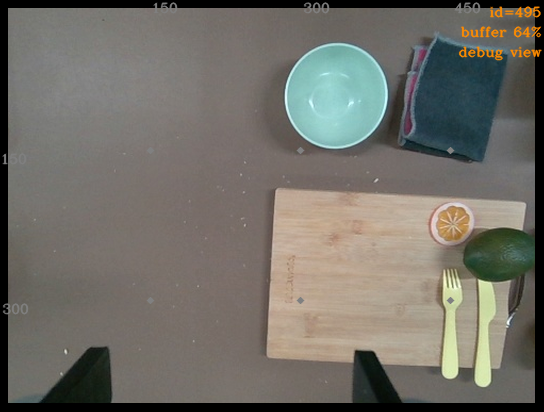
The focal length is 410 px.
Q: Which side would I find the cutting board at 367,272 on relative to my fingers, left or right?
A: right
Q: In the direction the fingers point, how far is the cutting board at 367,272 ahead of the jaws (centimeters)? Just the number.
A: 38.0
